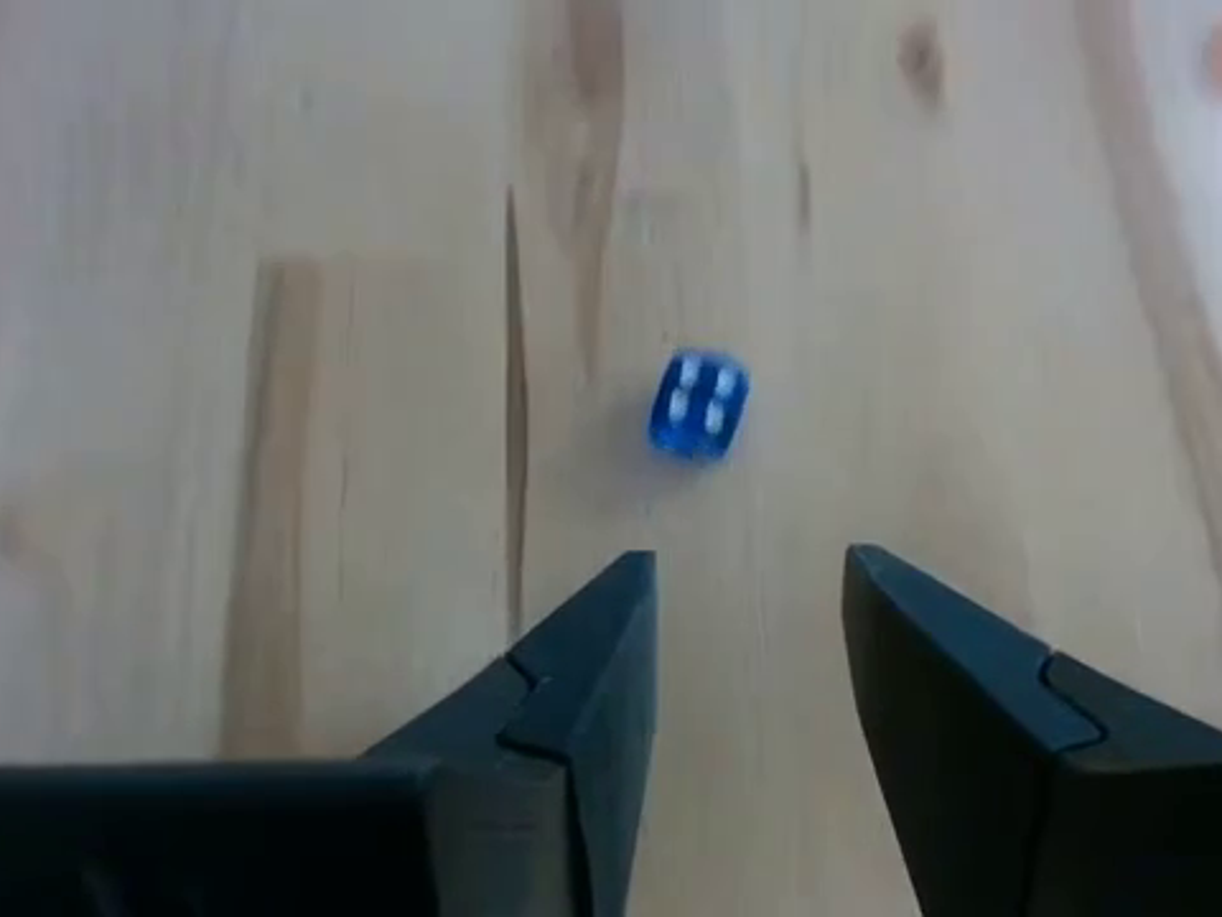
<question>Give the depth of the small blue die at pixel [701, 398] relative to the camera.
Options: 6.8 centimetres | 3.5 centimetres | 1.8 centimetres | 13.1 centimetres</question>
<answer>13.1 centimetres</answer>
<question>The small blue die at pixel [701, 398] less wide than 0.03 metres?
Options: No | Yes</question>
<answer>Yes</answer>
